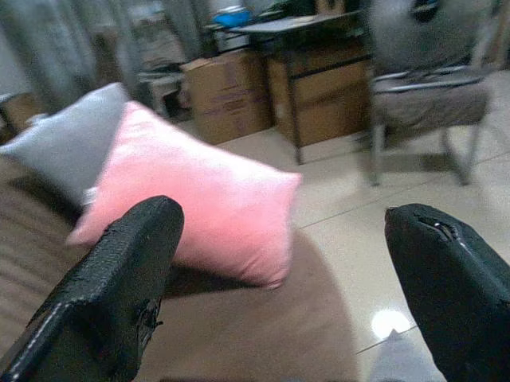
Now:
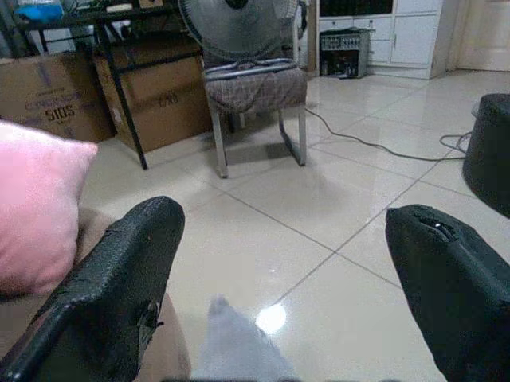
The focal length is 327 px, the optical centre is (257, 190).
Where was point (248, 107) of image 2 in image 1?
[416, 122]
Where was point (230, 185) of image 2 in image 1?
[381, 194]
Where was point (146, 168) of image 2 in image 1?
[300, 163]
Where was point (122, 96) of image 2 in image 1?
[293, 100]
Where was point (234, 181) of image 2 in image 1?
[385, 191]
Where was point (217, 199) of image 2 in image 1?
[368, 207]
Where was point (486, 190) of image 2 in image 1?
out of view
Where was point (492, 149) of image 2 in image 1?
out of view
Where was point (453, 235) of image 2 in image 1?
on the gripper
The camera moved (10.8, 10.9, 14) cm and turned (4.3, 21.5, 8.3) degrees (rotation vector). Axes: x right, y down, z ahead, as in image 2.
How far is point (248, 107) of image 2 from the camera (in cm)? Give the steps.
Match in image 1: (416, 122)
Lens distortion: small
With the camera's turn undone = (416, 122) rotated by (-4.3, -21.5, -8.3) degrees = (273, 141)
Shift in y = 141 − 107 = 34 px
Pixels from centre = 141 − 190 = -49 px
Depth = (focal length × move down − pixels from centre × move ahead) / shift = (327 × 10.9 − (-49) × 14) / 34 = (3564.3 − (-686)) / 34 = 4250.3 / 34 = 125.0 cm
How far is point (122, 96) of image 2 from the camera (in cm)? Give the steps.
Match in image 1: (293, 100)
Lens distortion: small
With the camera's turn undone = (293, 100) rotated by (-4.3, -21.5, -8.3) degrees = (157, 128)
Shift in x = 157 − 122 = 35 px
Pixels from centre = 157 − 257 = -100 px
Depth = (focal length × move right − pixels from centre × move ahead) / shift = (327 × 10.8 − (-100) × 14) / 35 = (3531.6 − (-1400)) / 35 = 4931.6 / 35 = 140.9 cm
